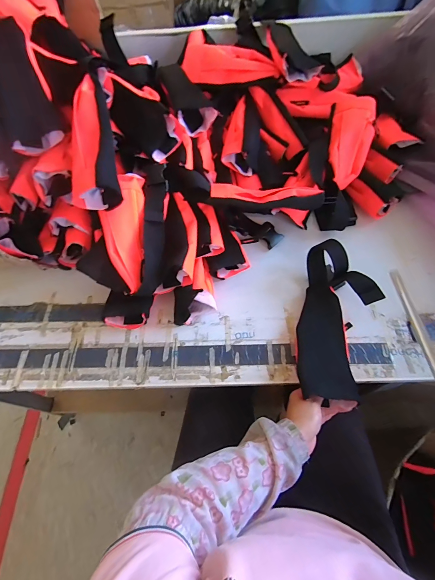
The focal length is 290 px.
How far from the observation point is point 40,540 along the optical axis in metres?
1.013

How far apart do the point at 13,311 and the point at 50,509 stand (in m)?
0.882

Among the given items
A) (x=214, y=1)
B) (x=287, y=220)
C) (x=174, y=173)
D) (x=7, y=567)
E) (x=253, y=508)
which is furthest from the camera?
(x=214, y=1)

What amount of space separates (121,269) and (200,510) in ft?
1.225

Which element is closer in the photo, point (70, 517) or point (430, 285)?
point (430, 285)

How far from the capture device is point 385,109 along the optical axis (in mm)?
693

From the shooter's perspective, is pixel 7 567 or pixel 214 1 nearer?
pixel 7 567

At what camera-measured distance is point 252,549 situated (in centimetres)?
25.8

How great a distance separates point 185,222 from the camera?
0.576 metres

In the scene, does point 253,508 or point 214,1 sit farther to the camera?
point 214,1

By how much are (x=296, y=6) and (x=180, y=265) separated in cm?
191.3

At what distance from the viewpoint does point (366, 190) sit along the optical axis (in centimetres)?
64.0

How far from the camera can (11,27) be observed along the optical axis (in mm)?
511

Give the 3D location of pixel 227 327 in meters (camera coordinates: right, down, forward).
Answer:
(0.019, 0.074, 0.581)

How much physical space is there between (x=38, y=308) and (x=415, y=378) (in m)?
0.741

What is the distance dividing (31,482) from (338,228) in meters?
1.355

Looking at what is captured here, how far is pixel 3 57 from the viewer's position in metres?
0.505

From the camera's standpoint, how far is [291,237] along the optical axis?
661 millimetres

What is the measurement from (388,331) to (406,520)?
2.292ft

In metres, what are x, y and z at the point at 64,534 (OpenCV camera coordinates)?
(-0.537, 0.861, 1.030)

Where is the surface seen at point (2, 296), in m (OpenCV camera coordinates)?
(-0.467, 0.013, 0.636)

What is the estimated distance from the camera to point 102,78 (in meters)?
0.547

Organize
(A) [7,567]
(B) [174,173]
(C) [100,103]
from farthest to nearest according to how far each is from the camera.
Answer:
(A) [7,567] → (B) [174,173] → (C) [100,103]
